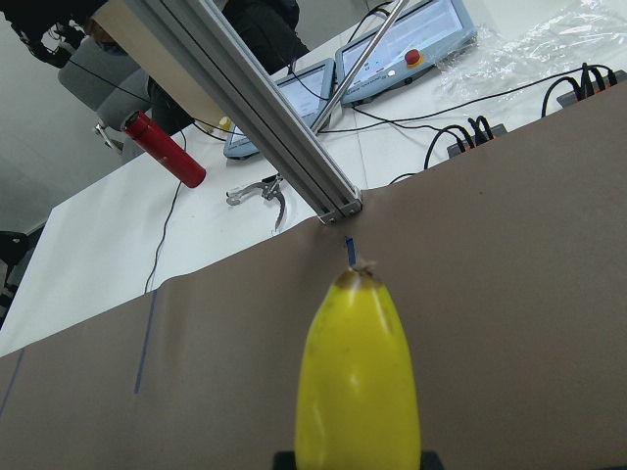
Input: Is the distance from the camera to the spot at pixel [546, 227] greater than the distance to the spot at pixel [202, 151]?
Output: No
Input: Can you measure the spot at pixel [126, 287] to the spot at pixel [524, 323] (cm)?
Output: 91.1
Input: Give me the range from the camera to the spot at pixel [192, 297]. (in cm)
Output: 76.6
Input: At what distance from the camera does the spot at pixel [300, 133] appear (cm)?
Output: 54.3
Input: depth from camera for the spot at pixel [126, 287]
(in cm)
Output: 108.2
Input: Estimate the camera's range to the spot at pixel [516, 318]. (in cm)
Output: 46.3
